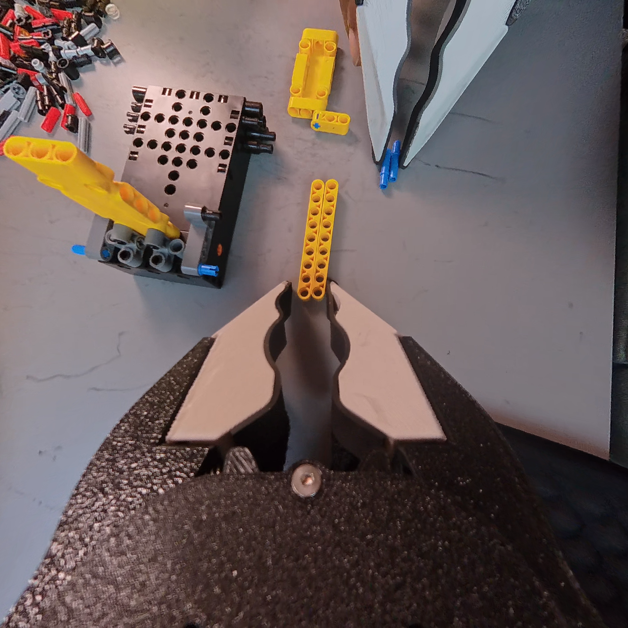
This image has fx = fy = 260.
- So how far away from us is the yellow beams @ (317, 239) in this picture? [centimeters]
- 15 cm
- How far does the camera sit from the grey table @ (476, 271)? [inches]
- 6 in
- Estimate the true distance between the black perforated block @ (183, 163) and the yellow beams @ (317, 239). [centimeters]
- 8 cm
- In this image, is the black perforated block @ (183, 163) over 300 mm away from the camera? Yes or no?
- no
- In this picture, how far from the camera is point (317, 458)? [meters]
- 0.14 m
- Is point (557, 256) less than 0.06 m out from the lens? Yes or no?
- no
